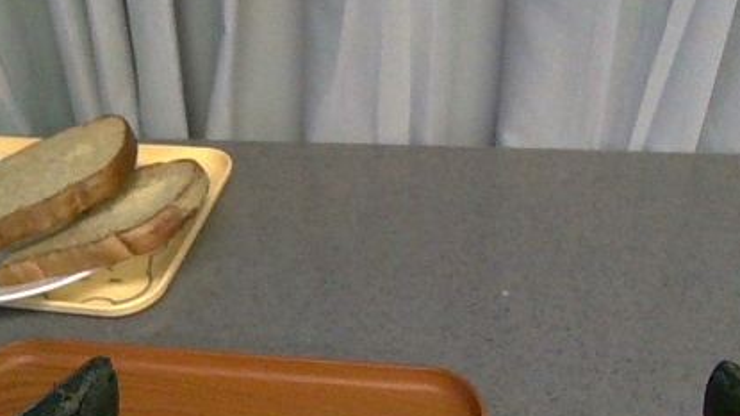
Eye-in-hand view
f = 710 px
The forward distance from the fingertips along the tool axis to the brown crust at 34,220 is 0.33 meters.
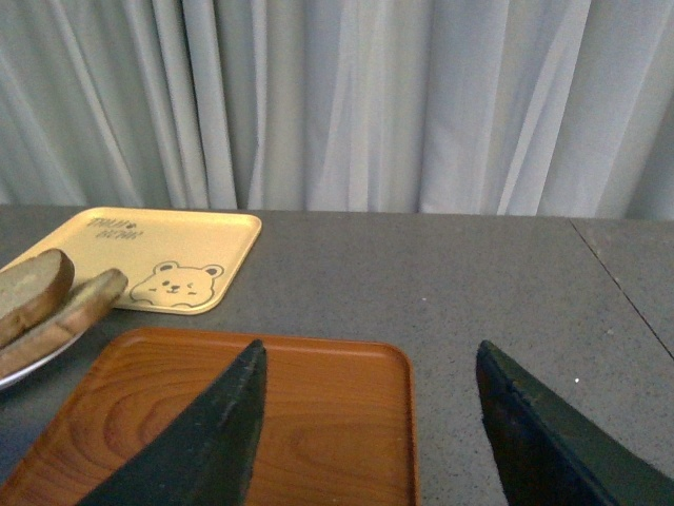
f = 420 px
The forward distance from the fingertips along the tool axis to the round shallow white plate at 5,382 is 0.17 meters.
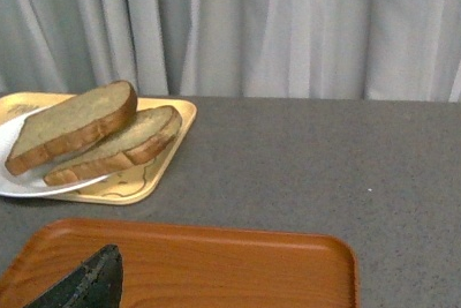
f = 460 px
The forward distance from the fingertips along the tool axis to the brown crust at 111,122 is 0.36 meters.
